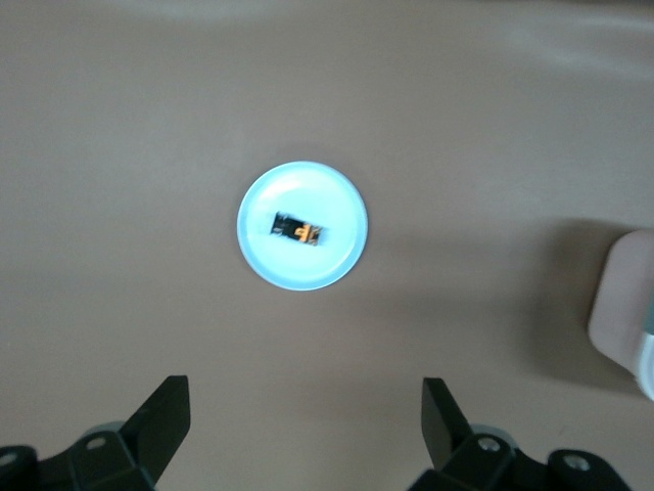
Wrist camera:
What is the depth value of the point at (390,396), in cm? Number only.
62.4
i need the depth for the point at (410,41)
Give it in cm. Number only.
56.1
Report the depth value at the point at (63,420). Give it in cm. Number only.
62.3
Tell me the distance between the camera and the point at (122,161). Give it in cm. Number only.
57.5
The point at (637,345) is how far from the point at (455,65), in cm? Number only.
43.8
